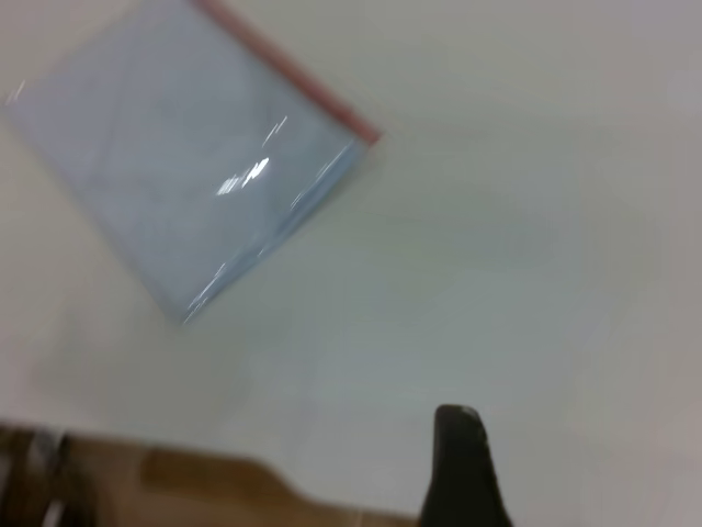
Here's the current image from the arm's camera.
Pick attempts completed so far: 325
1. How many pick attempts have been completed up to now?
So far, 325 pick attempts have been completed.
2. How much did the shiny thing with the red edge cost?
I can't tell its price from the photo.
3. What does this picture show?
A blurry view of a clear plastic bag with a red strip along one edge, lying on a pale surface, with a dark gripper finger at the bottom.
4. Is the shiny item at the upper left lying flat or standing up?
Lying flat.
5. From where this photo was taken, how far away is pixel x=461, y=18? Measure in centimetres.
Pixel x=461, y=18 is at a depth of 62.3 centimetres.
